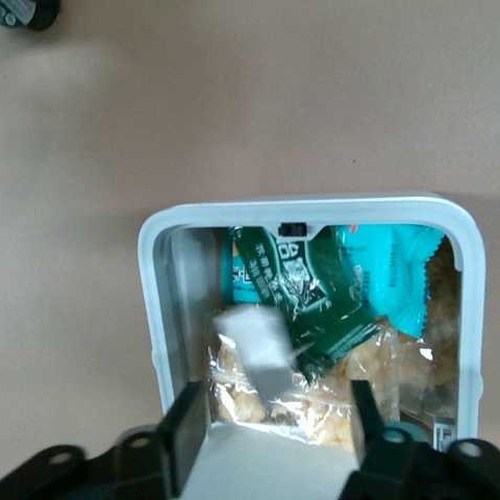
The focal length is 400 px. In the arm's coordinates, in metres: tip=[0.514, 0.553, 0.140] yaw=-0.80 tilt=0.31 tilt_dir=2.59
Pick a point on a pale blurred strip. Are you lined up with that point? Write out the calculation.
Pale blurred strip: at (254, 349)
Where the gripper would land: (301, 361)
Gap right in the image ≈ -0.023 m
Gap up in the image ≈ 0.005 m
Image right, in the arm's axes = (cos(yaw), sin(yaw)) = (cos(-0.80), sin(-0.80)) = (0.697, -0.717)
Image up, in the arm's axes = (-sin(yaw), cos(yaw)) = (0.717, 0.697)
Move = gap right × image right + gap up × image up = -0.023 × (0.697, -0.717) + 0.005 × (0.717, 0.697) = (-0.012, 0.020) m
New position = tip + move = (0.514, 0.553) + (-0.012, 0.020) = (0.502, 0.573) m
Distance to move = √((-0.012)² + 0.020²) = 0.023 m
Lined up (within 0.02 m)? 0.023 ≥ 0.02, so no
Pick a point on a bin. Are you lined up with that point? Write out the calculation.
Bin: at (466, 313)
Where the gripper would land: (301, 361)
Gap right in the image ≈ 0.072 m
Gap up in the image ≈ 0.035 m
Image right, in the arm's axes = (cos(yaw), sin(yaw)) = (cos(-0.80), sin(-0.80)) = (0.697, -0.717)
Image up, in the arm's axes = (-sin(yaw), cos(yaw)) = (0.717, 0.697)
Move = gap right × image right + gap up × image up = 0.072 × (0.697, -0.717) + 0.035 × (0.717, 0.697) = (0.075, -0.027) m
New position = tip + move = (0.514, 0.553) + (0.075, -0.027) = (0.589, 0.526) m
Distance to move = √(0.075² + (-0.027)²) = 0.080 m
Lined up (within 0.02 m)? 0.080 ≥ 0.02, so no
